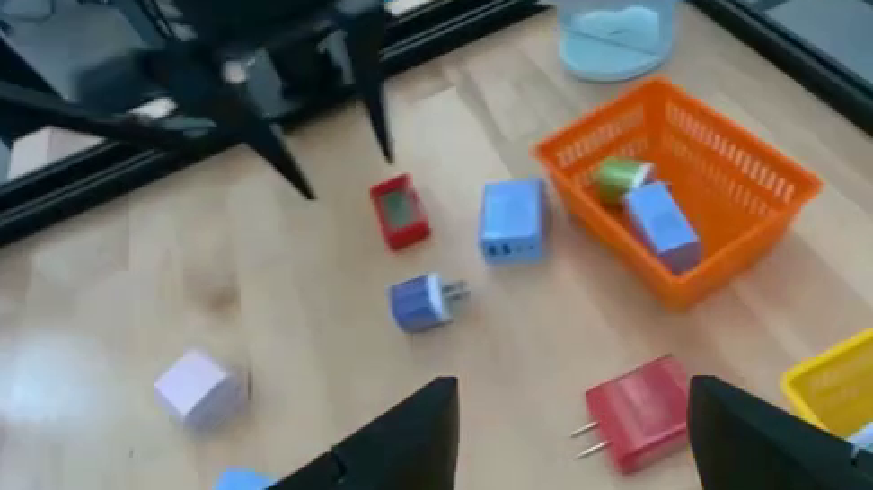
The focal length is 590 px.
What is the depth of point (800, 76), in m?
0.47
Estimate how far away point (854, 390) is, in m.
0.30
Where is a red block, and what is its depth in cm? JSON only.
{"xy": [638, 404], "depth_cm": 31.7}
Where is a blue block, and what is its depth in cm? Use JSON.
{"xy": [514, 210], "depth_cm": 41.4}
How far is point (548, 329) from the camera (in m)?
0.39
